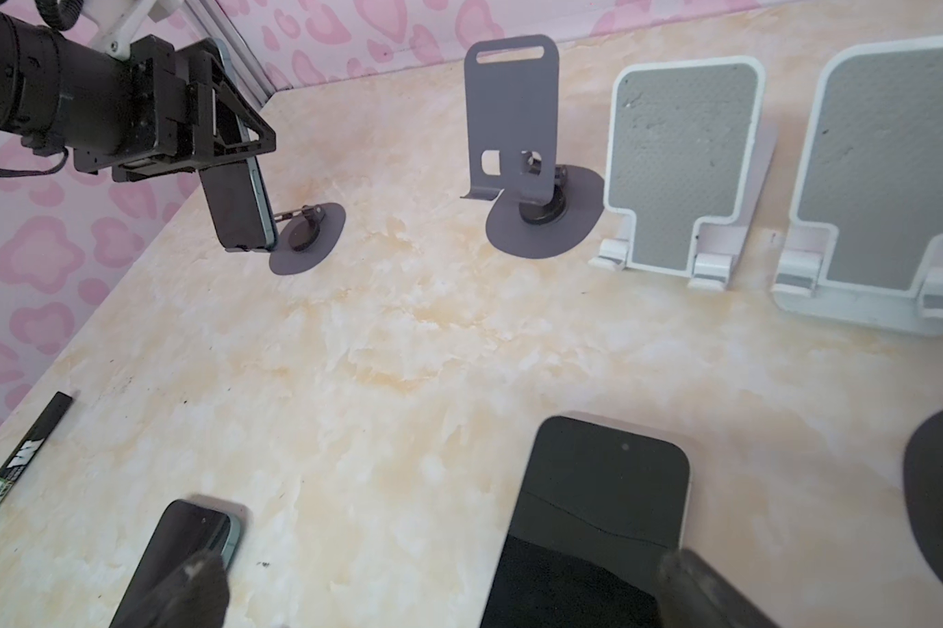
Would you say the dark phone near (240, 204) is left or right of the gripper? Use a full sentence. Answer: For alignment with the dark phone near (240, 204), the direction of travel is left.
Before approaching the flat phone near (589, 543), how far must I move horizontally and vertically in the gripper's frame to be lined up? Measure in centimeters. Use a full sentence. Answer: To line the gripper up with the flat phone near (589, 543) in its own frame, it should move 6.5 cm right and 8.5 cm down.
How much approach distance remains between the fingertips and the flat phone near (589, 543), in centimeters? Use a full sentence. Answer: The gripper's remaining advance to be level with the flat phone near (589, 543) is 7.7 cm.
